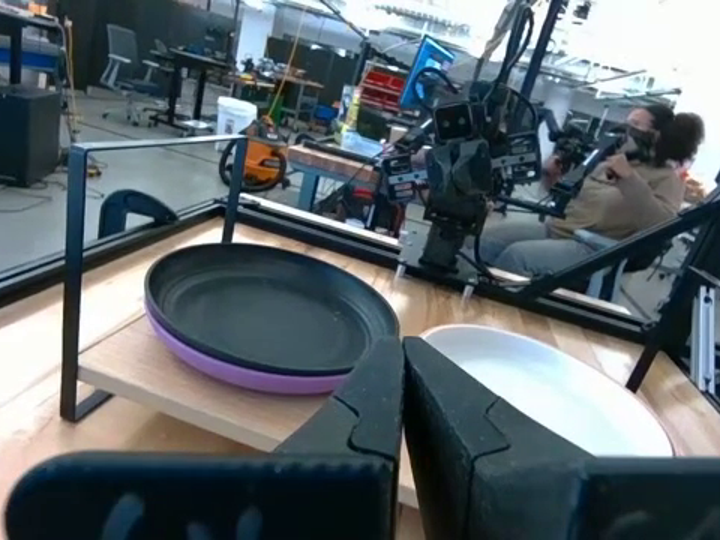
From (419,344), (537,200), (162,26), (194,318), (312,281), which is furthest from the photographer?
(162,26)

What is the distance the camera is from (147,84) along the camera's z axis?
4.713 meters

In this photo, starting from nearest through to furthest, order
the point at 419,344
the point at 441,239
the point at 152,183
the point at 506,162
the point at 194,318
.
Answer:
the point at 419,344 < the point at 194,318 < the point at 506,162 < the point at 441,239 < the point at 152,183

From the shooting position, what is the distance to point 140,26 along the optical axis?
4.662 m

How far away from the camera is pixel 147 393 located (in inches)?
11.83

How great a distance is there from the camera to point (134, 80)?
4.758m

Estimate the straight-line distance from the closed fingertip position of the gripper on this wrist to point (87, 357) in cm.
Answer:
27.8

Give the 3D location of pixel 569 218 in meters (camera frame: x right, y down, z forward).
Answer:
(0.802, -0.198, 1.853)

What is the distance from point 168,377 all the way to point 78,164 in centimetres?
14.1

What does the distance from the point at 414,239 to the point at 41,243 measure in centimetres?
234.5

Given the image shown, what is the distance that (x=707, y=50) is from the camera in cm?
393.6

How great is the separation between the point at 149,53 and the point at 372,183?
157.08 inches

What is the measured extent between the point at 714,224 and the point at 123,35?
524.8cm

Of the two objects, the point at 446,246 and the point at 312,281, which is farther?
the point at 446,246

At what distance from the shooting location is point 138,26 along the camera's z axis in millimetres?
4666

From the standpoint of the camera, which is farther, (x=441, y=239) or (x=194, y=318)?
(x=441, y=239)

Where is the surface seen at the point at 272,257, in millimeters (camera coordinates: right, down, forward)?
(-83, -12, 460)

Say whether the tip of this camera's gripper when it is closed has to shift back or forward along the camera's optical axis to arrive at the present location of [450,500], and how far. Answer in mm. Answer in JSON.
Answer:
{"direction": "back", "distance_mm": 41}

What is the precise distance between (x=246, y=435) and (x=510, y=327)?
468 mm

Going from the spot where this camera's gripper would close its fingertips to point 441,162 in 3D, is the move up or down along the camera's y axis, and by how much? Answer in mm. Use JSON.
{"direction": "up", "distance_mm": 145}

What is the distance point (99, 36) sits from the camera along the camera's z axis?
470.5cm

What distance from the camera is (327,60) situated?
4422 mm

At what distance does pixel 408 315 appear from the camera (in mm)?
620

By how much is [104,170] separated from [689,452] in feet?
12.645

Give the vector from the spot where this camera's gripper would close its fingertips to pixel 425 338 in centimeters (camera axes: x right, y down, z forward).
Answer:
(4.9, 4.2, 33.2)

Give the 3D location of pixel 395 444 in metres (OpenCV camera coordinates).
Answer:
(0.004, 0.022, 0.060)

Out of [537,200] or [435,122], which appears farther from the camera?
[537,200]
